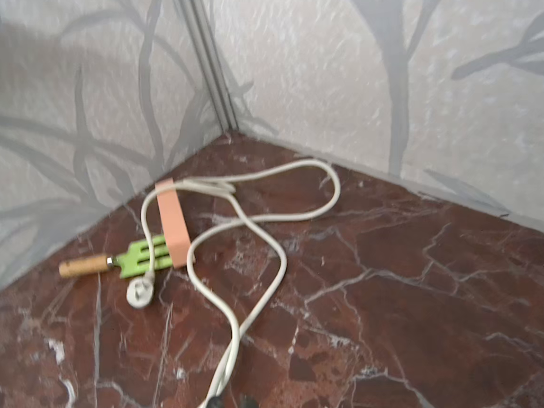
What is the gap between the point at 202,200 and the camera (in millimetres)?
541

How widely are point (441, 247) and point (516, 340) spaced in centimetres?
10.6

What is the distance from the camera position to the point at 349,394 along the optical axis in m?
0.281

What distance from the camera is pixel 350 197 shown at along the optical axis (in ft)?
1.531

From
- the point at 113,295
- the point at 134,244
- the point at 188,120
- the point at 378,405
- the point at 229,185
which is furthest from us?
the point at 188,120

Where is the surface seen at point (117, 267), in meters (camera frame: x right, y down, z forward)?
(-0.241, 0.092, 0.462)

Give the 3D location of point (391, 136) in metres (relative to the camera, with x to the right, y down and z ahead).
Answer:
(0.162, -0.086, 0.480)

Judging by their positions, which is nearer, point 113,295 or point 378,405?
point 378,405

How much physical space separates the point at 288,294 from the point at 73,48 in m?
0.505

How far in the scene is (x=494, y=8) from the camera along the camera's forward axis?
13.20 inches

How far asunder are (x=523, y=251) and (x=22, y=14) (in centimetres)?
70.1

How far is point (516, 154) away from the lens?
1.261 feet

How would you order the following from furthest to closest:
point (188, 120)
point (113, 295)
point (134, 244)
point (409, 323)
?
point (188, 120) > point (134, 244) > point (113, 295) > point (409, 323)

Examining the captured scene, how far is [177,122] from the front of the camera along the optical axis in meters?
0.672

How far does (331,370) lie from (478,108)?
304 mm

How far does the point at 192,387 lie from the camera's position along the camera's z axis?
12.10 inches

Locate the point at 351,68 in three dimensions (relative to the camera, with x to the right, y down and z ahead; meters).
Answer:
(0.104, -0.171, 0.468)

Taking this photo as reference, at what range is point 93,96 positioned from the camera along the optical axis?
54.7cm

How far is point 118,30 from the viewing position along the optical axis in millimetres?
546

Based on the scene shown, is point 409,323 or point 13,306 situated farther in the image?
point 13,306

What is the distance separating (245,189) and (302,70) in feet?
0.645

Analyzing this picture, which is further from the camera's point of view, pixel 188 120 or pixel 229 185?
pixel 188 120

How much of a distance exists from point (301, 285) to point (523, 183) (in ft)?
0.866
